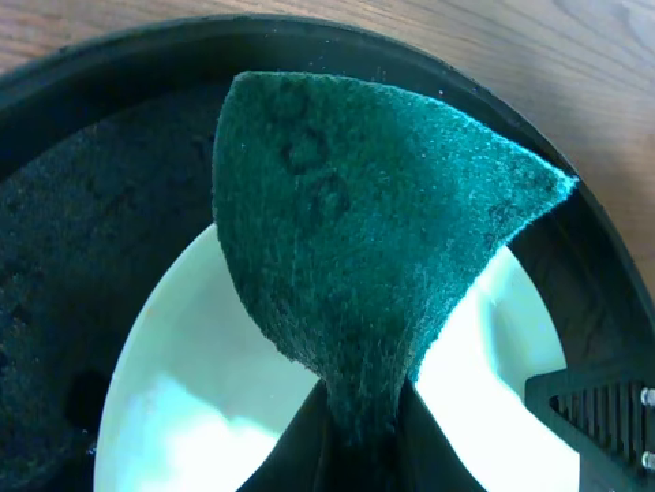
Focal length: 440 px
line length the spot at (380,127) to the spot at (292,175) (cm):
2
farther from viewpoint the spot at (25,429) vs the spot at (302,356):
spot at (25,429)
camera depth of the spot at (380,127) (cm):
8
